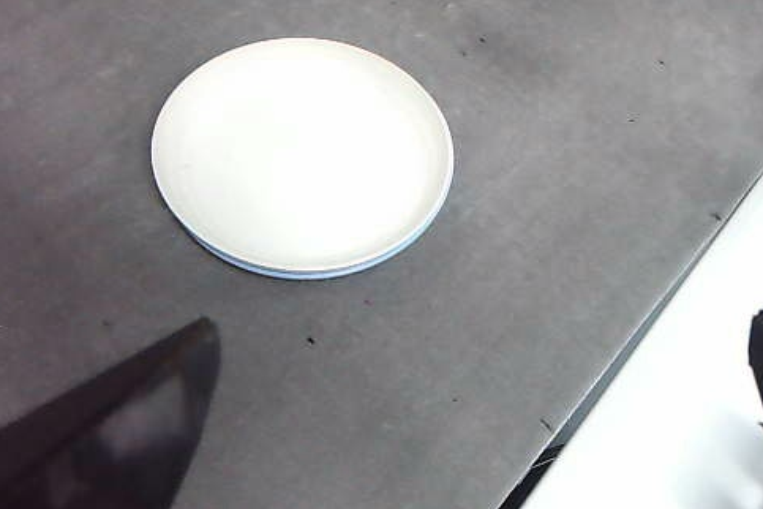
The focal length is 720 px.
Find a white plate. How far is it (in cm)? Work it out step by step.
Location: (300, 152)
Edge pixels: (150, 158), (454, 158)
Apparent span = 454 - 150 = 304 px
True span ≈ 21.0 cm
Distance from the camera = focal length × true span / apparent span = 720 × 21.0 / 304 = 49.7 cm
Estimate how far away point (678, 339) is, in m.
0.50
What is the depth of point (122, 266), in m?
0.47
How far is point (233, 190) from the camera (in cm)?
49.8
